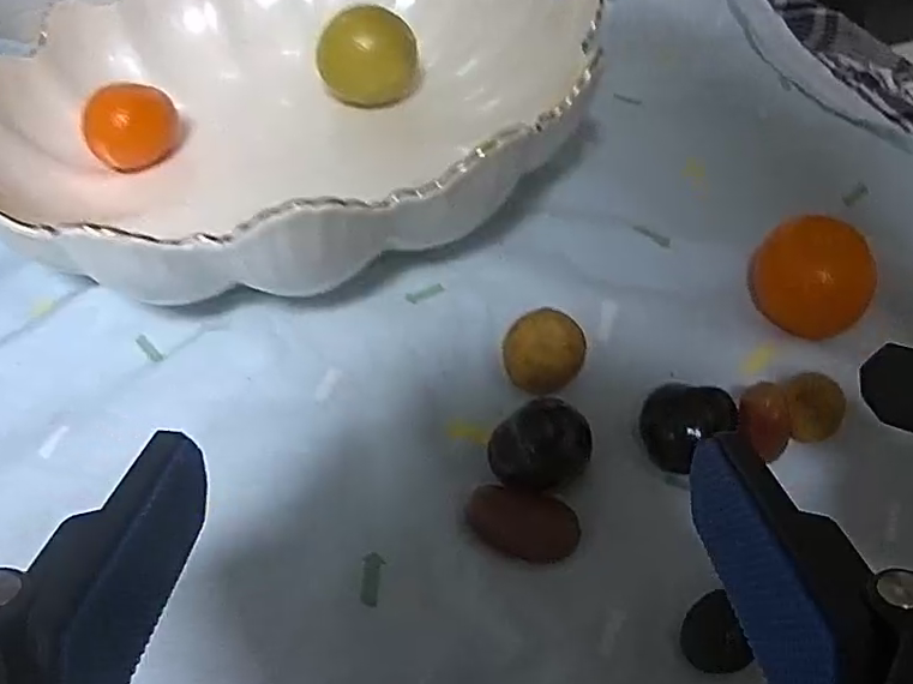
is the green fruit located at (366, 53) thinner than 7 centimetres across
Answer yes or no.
Yes
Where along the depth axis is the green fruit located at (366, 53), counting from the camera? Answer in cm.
32.7
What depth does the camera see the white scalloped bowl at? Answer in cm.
32.4
